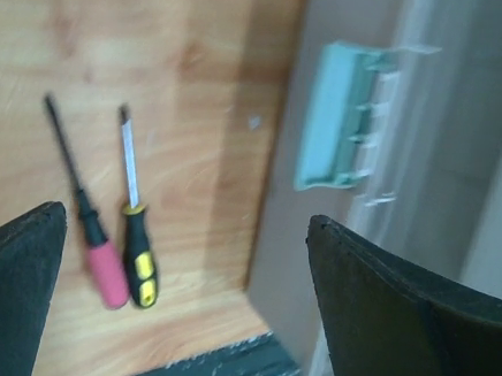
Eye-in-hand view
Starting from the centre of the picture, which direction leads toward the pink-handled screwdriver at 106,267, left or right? left
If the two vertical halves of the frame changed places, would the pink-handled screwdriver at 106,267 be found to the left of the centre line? no
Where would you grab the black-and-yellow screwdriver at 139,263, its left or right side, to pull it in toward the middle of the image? right
